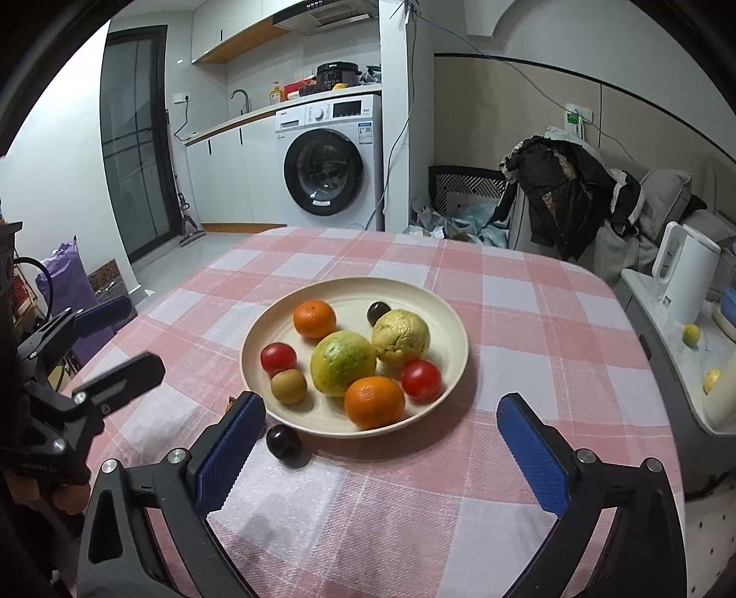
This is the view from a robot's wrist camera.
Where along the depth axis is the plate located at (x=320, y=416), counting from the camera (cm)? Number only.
21.6
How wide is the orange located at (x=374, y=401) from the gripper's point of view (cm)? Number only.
4.3
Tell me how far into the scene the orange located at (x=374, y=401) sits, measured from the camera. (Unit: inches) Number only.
7.3
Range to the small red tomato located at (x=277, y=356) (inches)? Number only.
9.3
